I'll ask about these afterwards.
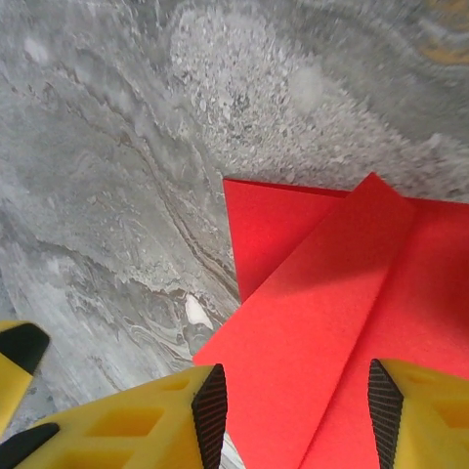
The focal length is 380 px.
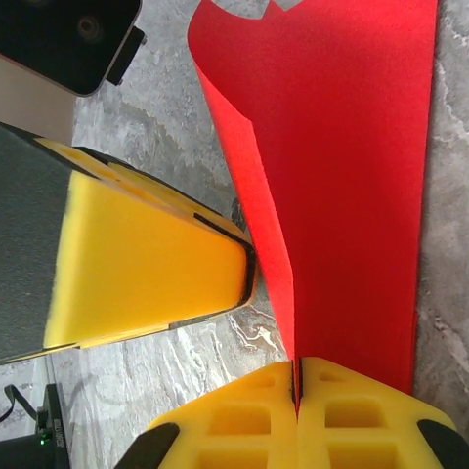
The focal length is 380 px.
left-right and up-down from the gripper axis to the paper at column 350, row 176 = 1.4 cm to the right, then 4.4 cm up
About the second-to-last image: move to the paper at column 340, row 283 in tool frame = 1.2 cm to the right, then 1.5 cm up, then 1.9 cm forward
